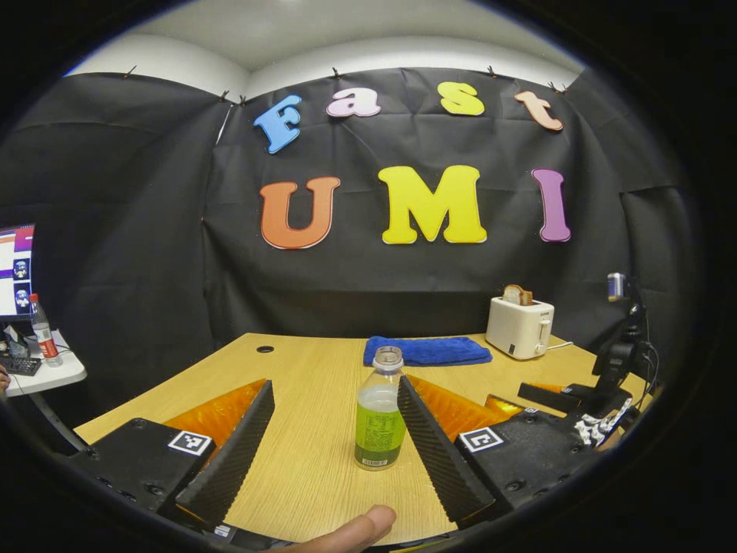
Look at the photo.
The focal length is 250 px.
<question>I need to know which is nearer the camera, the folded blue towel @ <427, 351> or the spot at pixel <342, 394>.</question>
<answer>spot at pixel <342, 394></answer>
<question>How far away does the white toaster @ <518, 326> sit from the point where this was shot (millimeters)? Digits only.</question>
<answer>506</answer>
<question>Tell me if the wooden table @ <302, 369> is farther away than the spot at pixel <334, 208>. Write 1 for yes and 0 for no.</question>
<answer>0</answer>
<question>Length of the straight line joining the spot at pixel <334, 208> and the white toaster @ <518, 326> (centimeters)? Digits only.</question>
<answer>62.4</answer>
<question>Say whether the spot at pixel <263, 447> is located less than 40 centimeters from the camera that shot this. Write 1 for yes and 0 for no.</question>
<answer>1</answer>
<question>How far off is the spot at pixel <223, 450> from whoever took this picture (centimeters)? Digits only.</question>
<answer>5.4</answer>
